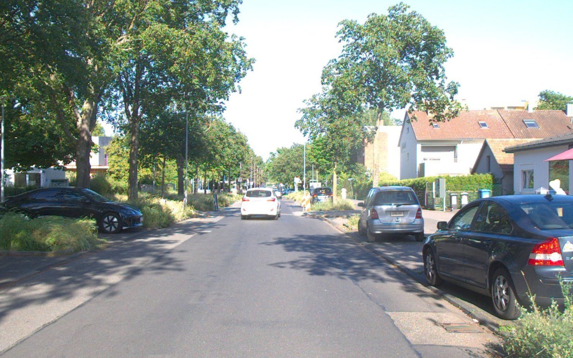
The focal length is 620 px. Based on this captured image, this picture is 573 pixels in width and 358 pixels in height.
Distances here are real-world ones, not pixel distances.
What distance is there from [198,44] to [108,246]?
8801mm

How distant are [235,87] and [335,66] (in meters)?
10.8

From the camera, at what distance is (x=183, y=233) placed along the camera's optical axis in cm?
2091

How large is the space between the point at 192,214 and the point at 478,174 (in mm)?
18478

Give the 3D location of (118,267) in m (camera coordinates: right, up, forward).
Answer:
(-3.32, -1.67, 12.15)

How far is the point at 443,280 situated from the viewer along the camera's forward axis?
10.0 meters

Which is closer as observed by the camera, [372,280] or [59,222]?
[372,280]

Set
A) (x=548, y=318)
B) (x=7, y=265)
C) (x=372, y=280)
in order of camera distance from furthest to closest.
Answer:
(x=7, y=265)
(x=372, y=280)
(x=548, y=318)

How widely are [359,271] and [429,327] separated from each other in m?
4.63

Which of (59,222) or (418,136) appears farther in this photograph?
(418,136)

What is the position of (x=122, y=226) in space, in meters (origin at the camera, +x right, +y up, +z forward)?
(-5.52, -1.53, 20.78)

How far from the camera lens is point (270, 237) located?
18844mm

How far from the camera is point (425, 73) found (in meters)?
23.5

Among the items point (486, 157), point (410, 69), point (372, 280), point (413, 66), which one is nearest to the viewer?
point (372, 280)

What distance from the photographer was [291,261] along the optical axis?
13.0 metres

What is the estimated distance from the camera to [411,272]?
11.8m

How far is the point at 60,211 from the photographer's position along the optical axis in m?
20.7

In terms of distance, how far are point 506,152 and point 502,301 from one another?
34.3 metres

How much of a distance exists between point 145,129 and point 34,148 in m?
8.31

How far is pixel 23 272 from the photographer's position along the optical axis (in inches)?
450

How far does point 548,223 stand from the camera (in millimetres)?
7383

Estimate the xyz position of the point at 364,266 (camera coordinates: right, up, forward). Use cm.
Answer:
(158, -170, 1247)
